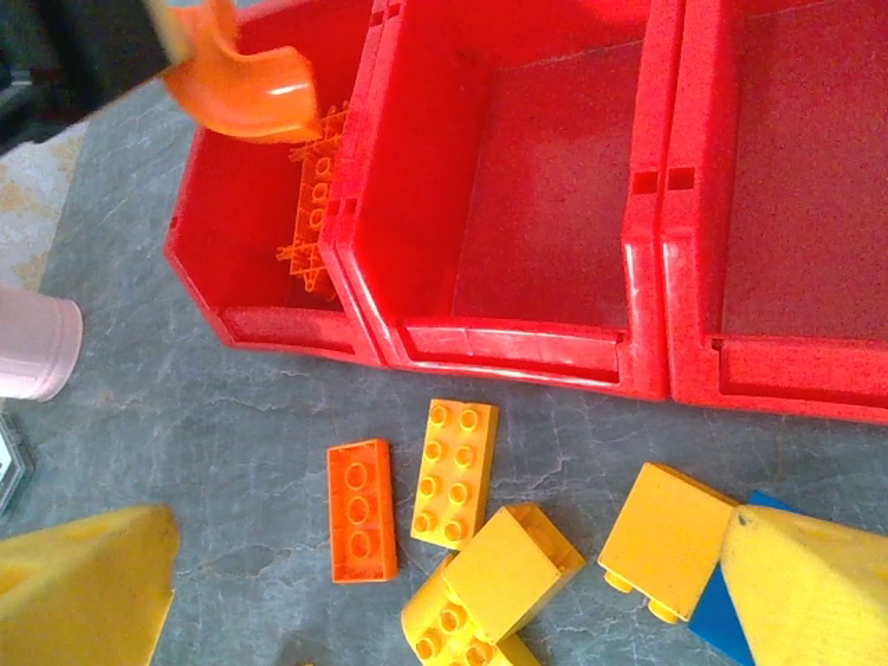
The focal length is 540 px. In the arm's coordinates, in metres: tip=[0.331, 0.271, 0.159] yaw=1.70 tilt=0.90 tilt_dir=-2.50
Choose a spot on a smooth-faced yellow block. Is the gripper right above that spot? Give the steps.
Smooth-faced yellow block: pixel (661, 551)
Going straight down, the gripper lands at: (621, 514)
Error right in the image ≈ 0.012 m
Error up in the image ≈ -0.012 m
Image right, in the arm's axes = (cos(yaw), sin(yaw)) = (cos(1.70), sin(1.70)) = (-0.129, 0.992)
Image up, in the arm's axes = (-sin(yaw), cos(yaw)) = (-0.992, -0.129)
Move = error right * image right + error up * image up = 0.012 * (-0.129, 0.992) + (-0.012) * (-0.992, -0.129) = (0.010, 0.013) m
Target = tip + move = (0.331, 0.271) + (0.010, 0.013) = (0.341, 0.284) m
Length of the move = sqrt(0.010^2 + 0.013^2) = 0.016 m
Lined up (within 0.02 m)? 0.016 < 0.02, so yes
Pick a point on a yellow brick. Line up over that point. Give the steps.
Yellow brick: pixel (461, 433)
Going straight down, the gripper lands at: (621, 514)
Error right in the image ≈ -0.073 m
Error up in the image ≈ 0.034 m
Image right, in the arm's axes = (cos(yaw), sin(yaw)) = (cos(1.70), sin(1.70)) = (-0.129, 0.992)
Image up, in the arm's axes = (-sin(yaw), cos(yaw)) = (-0.992, -0.129)
Move = error right * image right + error up * image up = -0.073 * (-0.129, 0.992) + 0.034 * (-0.992, -0.129) = (-0.024, -0.077) m
Target = tip + move = (0.331, 0.271) + (-0.024, -0.077) = (0.307, 0.194) m
Length of the move = sqrt((-0.024)^2 + (-0.077)^2) = 0.081 m
Lined up before moving (within 0.02 m)? 0.081 >= 0.02, so no
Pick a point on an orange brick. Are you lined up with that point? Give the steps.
Orange brick: pixel (358, 475)
Going straight down, the gripper lands at: (621, 514)
Error right in the image ≈ -0.132 m
Error up in the image ≈ 0.016 m
Image right, in the arm's axes = (cos(yaw), sin(yaw)) = (cos(1.70), sin(1.70)) = (-0.129, 0.992)
Image up, in the arm's axes = (-sin(yaw), cos(yaw)) = (-0.992, -0.129)
Move = error right * image right + error up * image up = -0.132 * (-0.129, 0.992) + 0.016 * (-0.992, -0.129) = (0.001, -0.133) m
Target = tip + move = (0.331, 0.271) + (0.001, -0.133) = (0.332, 0.138) m
Length of the move = sqrt(0.001^2 + (-0.133)^2) = 0.133 m
Lined up (within 0.02 m)? 0.133 >= 0.02, so no
